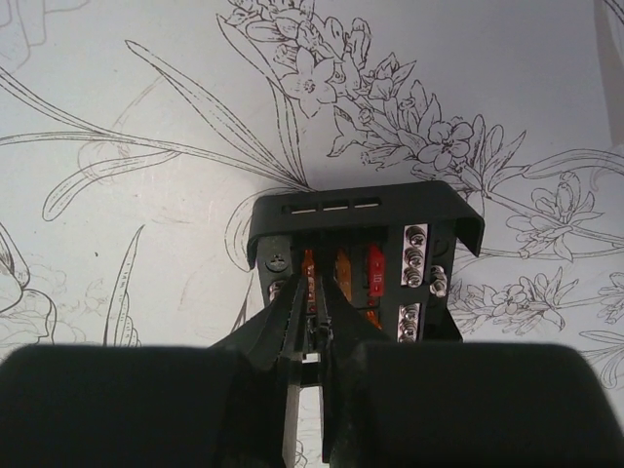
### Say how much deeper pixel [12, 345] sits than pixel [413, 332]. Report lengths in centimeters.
2.8 cm

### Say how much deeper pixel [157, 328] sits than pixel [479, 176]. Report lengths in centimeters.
2.8 cm

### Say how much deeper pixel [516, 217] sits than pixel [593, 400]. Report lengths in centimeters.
14.8 cm

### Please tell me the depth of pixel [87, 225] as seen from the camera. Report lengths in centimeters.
16.3 cm

